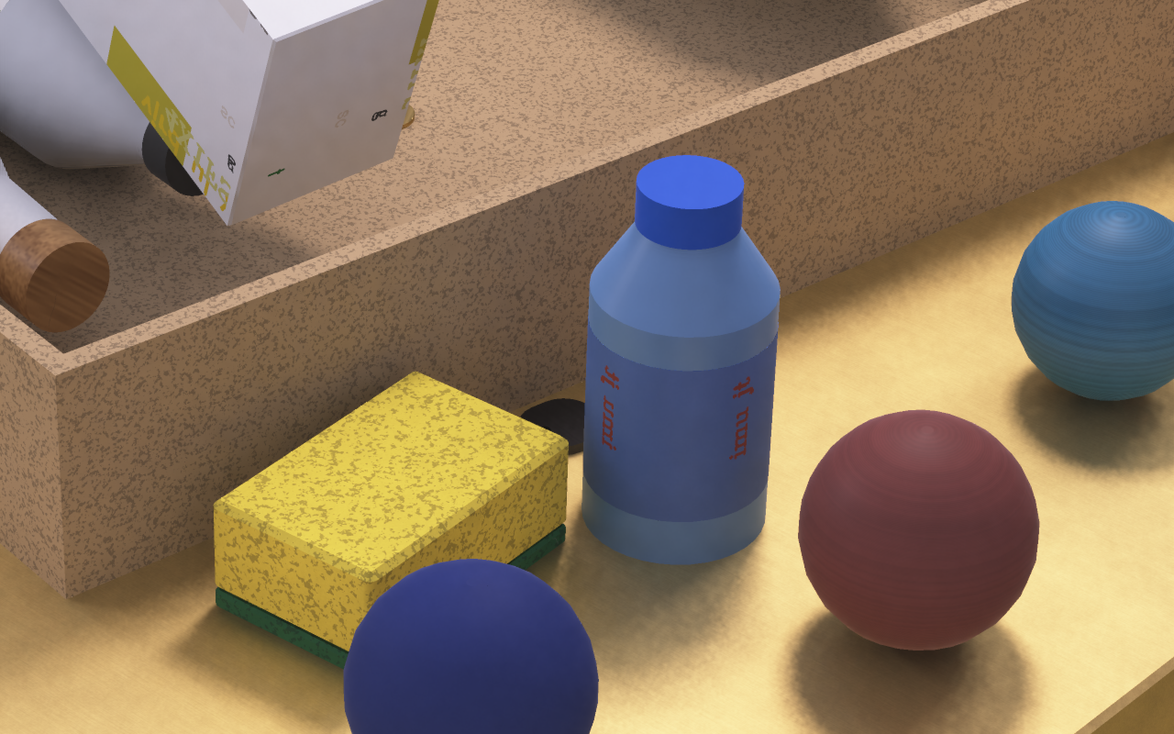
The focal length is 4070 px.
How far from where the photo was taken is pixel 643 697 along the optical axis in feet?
3.658

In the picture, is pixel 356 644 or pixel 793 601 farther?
pixel 793 601

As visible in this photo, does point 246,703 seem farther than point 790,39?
No

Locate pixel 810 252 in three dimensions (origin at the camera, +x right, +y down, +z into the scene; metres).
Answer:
(0.071, -0.036, 1.292)

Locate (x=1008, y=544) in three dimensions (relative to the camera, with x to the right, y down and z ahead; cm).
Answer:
(11.4, 4.8, 110.3)

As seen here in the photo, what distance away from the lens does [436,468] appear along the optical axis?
1141 mm

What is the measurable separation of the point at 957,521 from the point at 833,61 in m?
0.222

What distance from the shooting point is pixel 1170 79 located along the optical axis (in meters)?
1.377

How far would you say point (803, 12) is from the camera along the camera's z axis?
1.451 metres

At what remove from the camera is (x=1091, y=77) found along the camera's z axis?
53.05 inches

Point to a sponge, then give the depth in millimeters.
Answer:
(385, 510), 1123 millimeters

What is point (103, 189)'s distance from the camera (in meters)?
1.331

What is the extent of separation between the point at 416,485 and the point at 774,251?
0.194m

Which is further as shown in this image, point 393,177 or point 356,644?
point 393,177

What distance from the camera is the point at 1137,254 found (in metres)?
1.212

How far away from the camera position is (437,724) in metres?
1.030

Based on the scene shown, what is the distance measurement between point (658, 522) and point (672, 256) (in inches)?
3.25

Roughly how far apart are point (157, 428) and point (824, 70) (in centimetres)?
25.6
